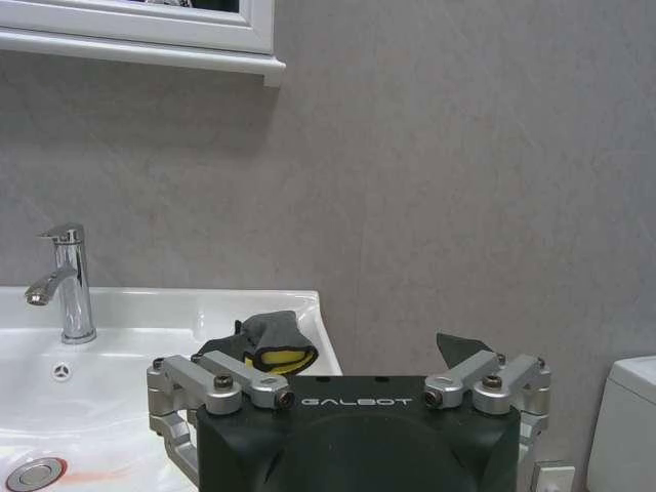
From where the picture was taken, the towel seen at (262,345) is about 0.581 m away.
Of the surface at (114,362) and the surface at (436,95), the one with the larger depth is the surface at (436,95).
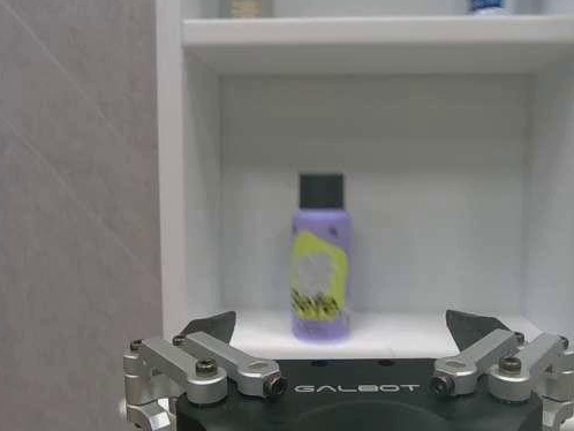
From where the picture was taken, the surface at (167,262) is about 0.322 m away.
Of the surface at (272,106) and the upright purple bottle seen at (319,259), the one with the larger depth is the surface at (272,106).
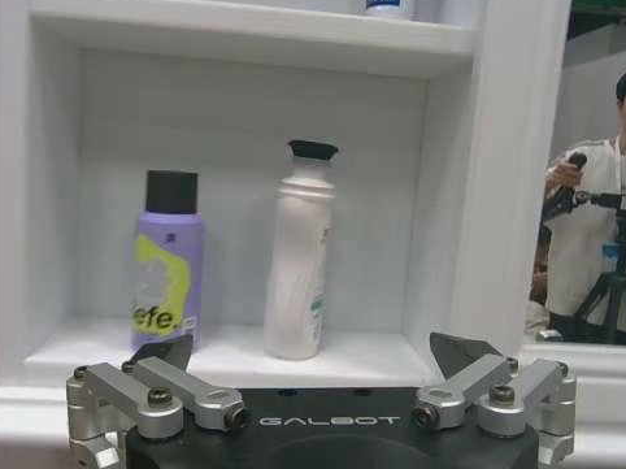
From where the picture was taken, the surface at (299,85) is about 0.394 m away.
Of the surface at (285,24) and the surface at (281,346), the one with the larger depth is the surface at (281,346).
